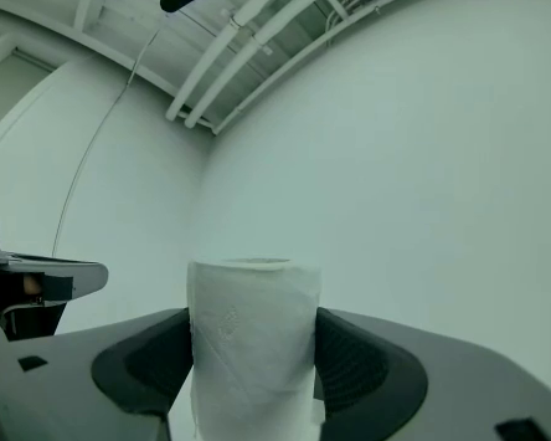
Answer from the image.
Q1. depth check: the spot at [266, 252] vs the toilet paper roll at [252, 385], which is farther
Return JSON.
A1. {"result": "spot at [266, 252]"}

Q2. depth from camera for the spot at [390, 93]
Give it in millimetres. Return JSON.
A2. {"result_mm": 538}

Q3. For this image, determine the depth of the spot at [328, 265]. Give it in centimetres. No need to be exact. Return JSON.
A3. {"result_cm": 49}

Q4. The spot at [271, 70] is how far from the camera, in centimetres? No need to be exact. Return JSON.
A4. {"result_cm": 128}

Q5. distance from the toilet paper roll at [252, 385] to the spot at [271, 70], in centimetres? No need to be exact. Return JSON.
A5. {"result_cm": 177}

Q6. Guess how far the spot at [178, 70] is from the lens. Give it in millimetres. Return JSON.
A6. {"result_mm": 1205}

